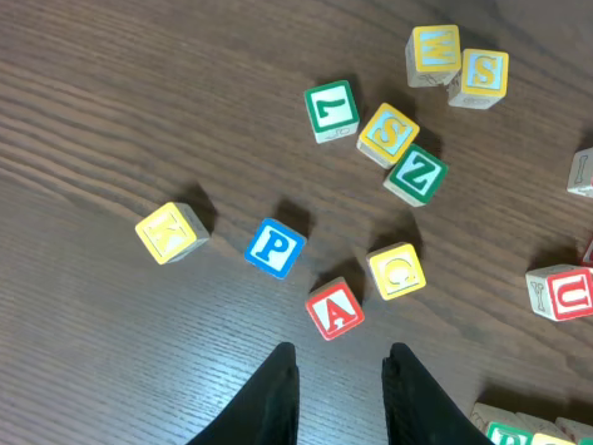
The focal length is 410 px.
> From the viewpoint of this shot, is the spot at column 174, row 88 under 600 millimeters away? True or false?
True.
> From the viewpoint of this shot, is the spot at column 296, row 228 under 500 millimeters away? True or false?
True.
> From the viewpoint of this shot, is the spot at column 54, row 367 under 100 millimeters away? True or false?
False.
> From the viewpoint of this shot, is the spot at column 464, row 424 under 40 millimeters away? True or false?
False.
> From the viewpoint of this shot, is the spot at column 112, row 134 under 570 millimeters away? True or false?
True.
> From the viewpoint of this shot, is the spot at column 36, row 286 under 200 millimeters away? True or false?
False.
